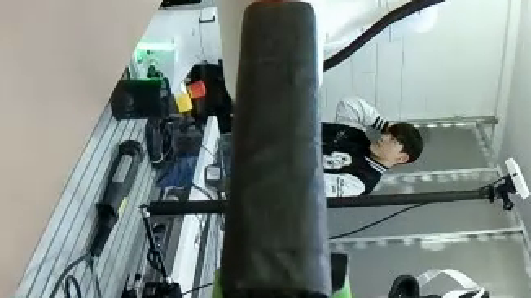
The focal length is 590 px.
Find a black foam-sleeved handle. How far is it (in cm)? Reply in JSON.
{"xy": [276, 280], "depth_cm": 9.9}
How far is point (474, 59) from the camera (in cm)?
420.9
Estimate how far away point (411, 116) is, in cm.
454.8
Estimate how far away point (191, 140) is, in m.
1.428
